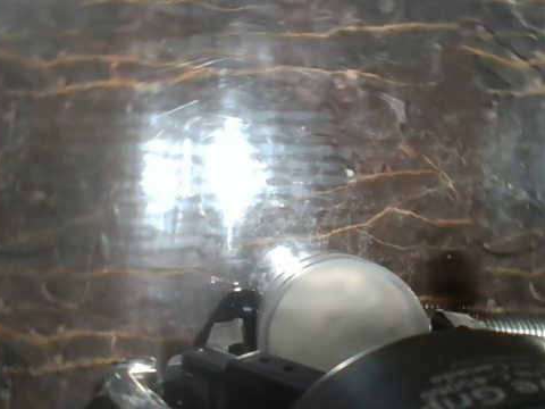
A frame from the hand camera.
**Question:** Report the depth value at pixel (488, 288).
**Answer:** Around 28.1 cm.

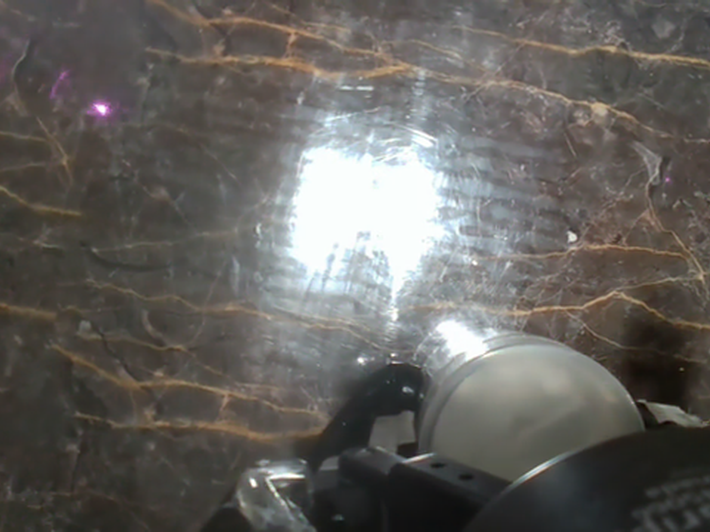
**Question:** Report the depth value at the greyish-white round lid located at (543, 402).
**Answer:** Around 19.4 cm.

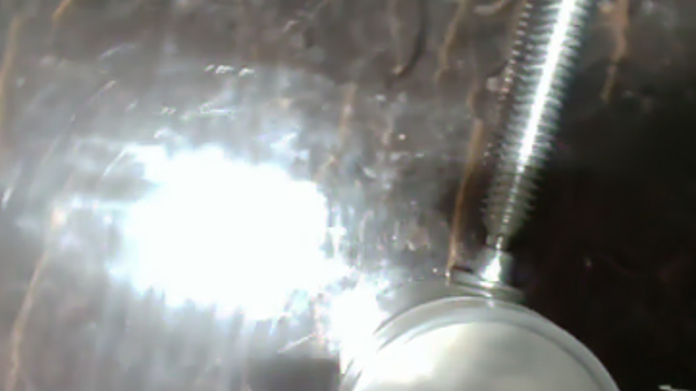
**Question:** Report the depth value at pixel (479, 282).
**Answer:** Around 25.4 cm.

